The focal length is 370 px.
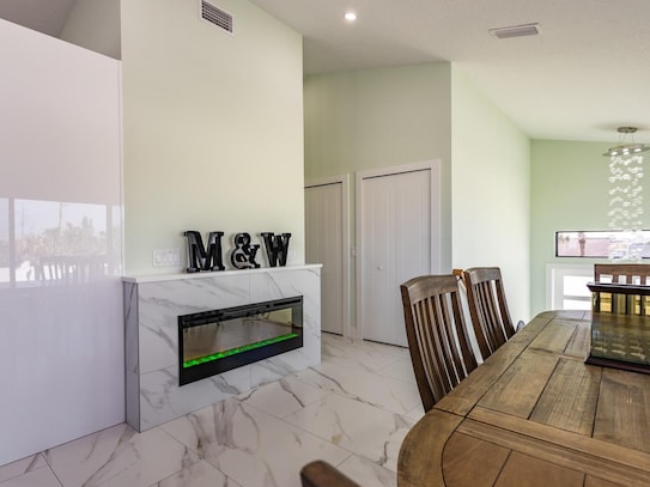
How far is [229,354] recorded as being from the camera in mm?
2835

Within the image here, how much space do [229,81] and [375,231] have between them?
92.9 inches

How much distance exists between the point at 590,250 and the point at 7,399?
7.34m

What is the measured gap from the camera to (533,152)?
21.8ft

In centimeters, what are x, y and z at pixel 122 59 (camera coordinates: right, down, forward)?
(-136, -124, 243)

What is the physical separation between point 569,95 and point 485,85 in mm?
882

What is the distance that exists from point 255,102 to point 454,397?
2.97 m

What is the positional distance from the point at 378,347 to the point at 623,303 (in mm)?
2574

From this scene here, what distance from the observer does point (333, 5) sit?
10.2 feet

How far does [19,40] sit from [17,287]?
4.63 ft

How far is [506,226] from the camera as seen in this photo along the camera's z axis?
5.48 metres

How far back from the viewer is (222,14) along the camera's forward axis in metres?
3.01

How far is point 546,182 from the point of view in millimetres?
6531

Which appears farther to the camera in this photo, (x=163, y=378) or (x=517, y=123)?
(x=517, y=123)

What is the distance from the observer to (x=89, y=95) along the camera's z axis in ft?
7.52

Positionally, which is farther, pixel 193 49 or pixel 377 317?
pixel 377 317

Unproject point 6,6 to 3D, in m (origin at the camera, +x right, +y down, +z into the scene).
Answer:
(-2.81, -2.09, 3.13)

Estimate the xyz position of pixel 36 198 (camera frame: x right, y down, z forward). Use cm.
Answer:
(-169, -27, 208)

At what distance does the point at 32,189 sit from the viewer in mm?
2068

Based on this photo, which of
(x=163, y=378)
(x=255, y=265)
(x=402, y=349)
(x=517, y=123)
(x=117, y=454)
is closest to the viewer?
(x=117, y=454)

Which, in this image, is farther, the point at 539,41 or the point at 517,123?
the point at 517,123

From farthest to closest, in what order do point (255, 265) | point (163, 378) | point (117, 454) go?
1. point (255, 265)
2. point (163, 378)
3. point (117, 454)

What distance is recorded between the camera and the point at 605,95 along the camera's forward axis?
4.14 m
